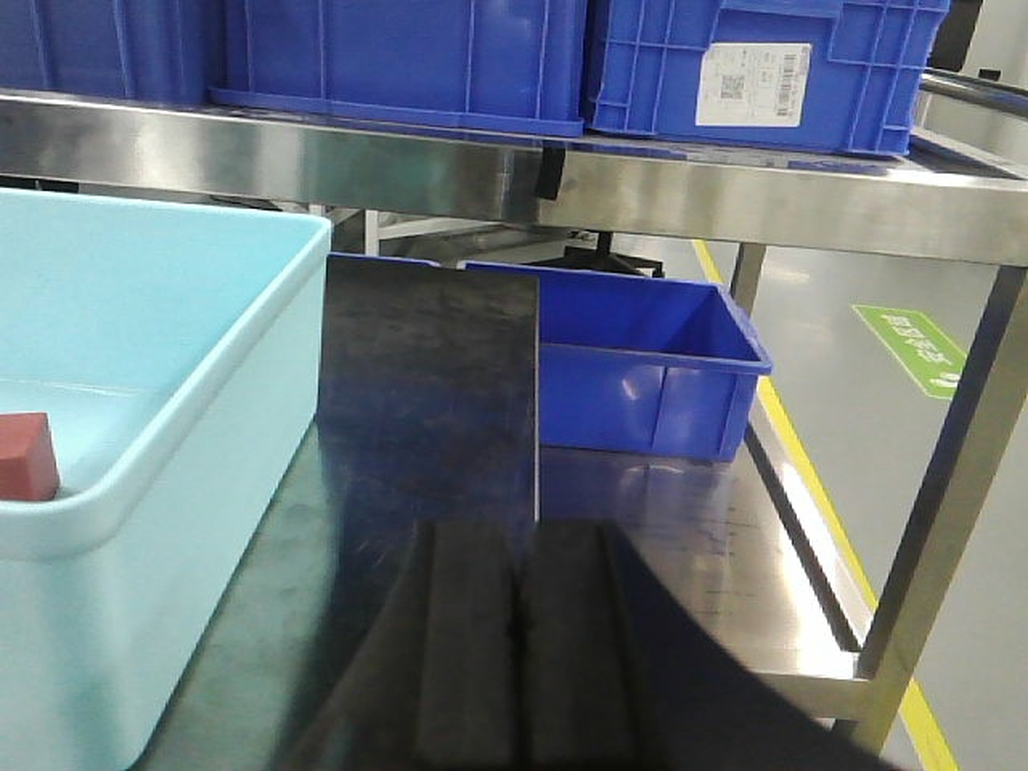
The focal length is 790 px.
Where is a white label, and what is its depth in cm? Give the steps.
Location: (752, 81)
Edge pixels: (700, 83), (806, 86)
Size in the image = √((806 - 700)² + (86 - 83)²) = 106 px
Physical size ≈ 9.5 cm
Depth = focal length × physical size / size in the image = 790 × 9.5 / 106 = 70.8 cm
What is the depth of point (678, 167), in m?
0.566
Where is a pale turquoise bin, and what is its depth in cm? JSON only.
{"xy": [193, 481], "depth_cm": 23.5}
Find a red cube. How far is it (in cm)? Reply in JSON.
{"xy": [29, 456], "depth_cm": 28.7}
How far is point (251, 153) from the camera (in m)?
0.581
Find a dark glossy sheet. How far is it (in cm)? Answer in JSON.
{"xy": [432, 386], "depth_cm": 44.7}
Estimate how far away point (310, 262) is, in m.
0.341
